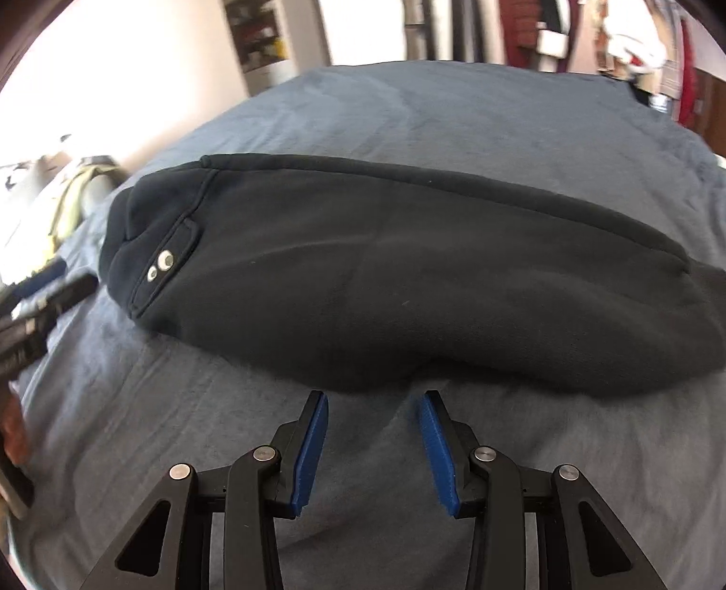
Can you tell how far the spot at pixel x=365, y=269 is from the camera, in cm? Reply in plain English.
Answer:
The range from the camera to the spot at pixel x=365, y=269 is 12.7 centimeters.
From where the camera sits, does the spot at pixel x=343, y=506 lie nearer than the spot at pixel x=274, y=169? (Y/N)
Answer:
Y
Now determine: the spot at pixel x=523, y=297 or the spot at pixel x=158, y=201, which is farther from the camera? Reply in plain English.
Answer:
In this photo, of the spot at pixel x=523, y=297 and the spot at pixel x=158, y=201, the more distant one is the spot at pixel x=158, y=201.
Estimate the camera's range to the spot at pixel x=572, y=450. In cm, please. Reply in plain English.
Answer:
The image puts the spot at pixel x=572, y=450 at a depth of 9.3 centimeters.
